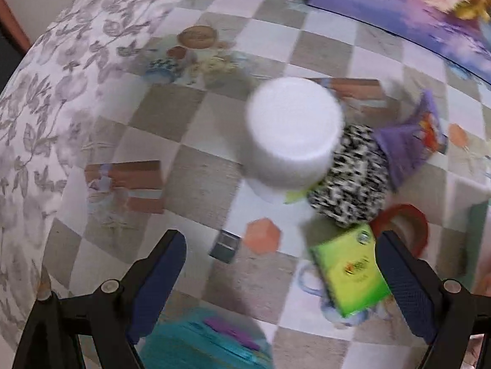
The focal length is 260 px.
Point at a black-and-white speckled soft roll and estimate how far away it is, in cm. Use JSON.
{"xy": [347, 184], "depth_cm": 19.1}
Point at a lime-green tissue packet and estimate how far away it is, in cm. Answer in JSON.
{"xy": [349, 271], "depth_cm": 17.6}
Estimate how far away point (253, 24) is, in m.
0.286
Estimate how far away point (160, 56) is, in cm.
26.3
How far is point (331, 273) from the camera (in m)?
0.175
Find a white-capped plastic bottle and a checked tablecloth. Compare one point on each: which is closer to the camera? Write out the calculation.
White-capped plastic bottle: pixel (295, 143), depth ≈ 12.4 cm
Checked tablecloth: pixel (179, 134), depth ≈ 23.1 cm
Depths: 12.4 < 23.1
Closer to the camera: white-capped plastic bottle
